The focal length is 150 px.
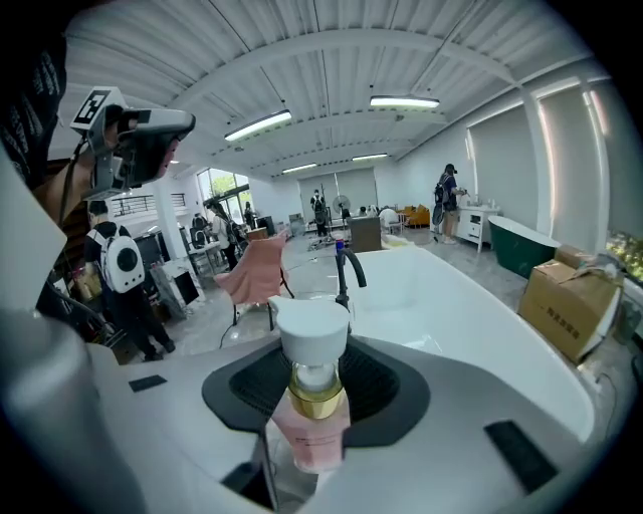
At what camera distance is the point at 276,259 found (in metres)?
1.36

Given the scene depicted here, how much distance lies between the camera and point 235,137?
196.9 cm

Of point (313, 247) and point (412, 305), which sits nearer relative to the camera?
point (412, 305)

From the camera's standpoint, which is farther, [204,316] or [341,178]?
[341,178]

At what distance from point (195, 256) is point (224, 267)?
2.202ft

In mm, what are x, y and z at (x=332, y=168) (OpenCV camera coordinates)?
(547, -3496, 5267)

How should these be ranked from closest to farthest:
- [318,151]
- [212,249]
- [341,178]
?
[212,249] → [318,151] → [341,178]

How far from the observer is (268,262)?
1301 millimetres

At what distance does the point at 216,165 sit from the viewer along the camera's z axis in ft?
9.95

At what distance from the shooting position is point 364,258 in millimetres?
1230

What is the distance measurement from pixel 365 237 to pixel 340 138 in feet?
10.09

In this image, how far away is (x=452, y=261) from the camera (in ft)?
6.40

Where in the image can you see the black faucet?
(342, 269)

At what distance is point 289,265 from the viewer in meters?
3.14

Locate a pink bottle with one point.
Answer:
[309,423]

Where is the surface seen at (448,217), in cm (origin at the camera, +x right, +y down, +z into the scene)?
(285.2, -90.9, 262.0)

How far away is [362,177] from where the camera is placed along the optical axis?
17.474 ft

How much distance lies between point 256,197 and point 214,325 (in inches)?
223.39

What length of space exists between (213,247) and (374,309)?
2974mm
